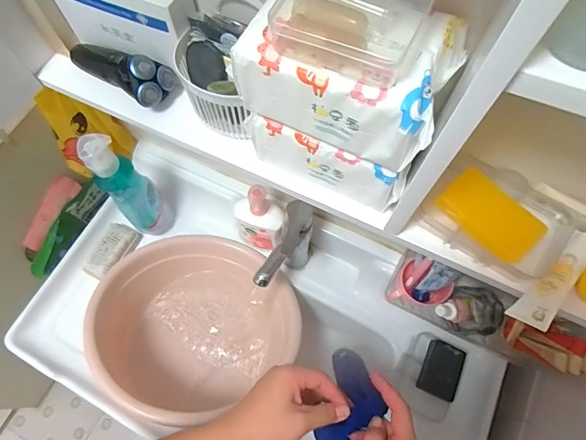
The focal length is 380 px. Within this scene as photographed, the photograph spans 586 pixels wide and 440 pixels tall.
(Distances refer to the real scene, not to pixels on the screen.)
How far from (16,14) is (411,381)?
78.3 cm

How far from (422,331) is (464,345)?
7.7 centimetres

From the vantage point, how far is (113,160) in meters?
0.576

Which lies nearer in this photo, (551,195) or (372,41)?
(372,41)

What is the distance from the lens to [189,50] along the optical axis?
0.405 m

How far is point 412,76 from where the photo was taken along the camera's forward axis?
268 millimetres

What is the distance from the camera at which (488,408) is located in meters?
0.644

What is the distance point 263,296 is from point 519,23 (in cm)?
66.3

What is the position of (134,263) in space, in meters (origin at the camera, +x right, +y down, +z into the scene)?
(-0.294, 0.082, 0.686)

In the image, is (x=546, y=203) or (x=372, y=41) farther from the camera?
(x=546, y=203)

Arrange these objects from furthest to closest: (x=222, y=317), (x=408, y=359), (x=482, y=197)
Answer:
(x=222, y=317) > (x=408, y=359) > (x=482, y=197)

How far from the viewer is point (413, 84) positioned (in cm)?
26.7

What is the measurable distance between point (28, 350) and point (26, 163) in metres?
0.487

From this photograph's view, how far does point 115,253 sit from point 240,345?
30.5 cm

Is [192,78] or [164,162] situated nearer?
[192,78]

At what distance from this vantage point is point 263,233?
0.699 metres

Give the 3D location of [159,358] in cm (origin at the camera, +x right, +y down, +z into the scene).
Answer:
(-25.1, 25.9, 69.6)

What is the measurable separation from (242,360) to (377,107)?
0.596m

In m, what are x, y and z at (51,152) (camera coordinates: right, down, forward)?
(-0.646, -0.181, 0.969)

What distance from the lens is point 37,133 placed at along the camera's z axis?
0.907 meters

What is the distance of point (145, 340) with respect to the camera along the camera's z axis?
716 millimetres

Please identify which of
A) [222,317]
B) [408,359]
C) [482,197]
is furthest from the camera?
[222,317]

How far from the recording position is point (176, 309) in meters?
0.778
